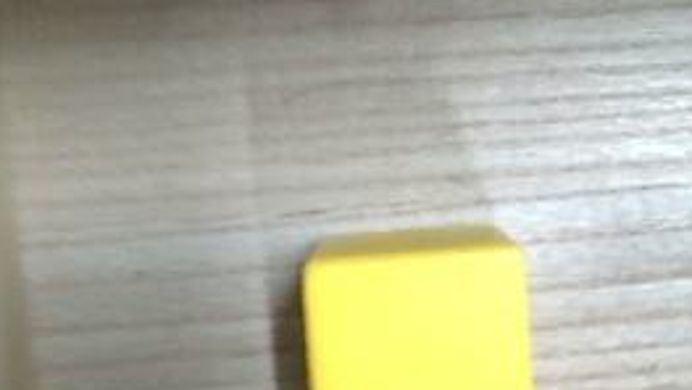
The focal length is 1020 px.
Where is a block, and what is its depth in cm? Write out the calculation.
Position in the image: (417, 349)
Opposite edges: (302, 359), (533, 341)
Apparent size = sqrt((533 - 302)^2 + (359 - 341)^2) = 232 px
Actual size ≈ 5.2 cm
Depth = focal length * actual size / apparent size = 1020 * 5.2 / 232 = 22.9 cm
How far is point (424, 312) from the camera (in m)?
0.229
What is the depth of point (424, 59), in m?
0.272
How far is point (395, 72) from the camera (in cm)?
27.2
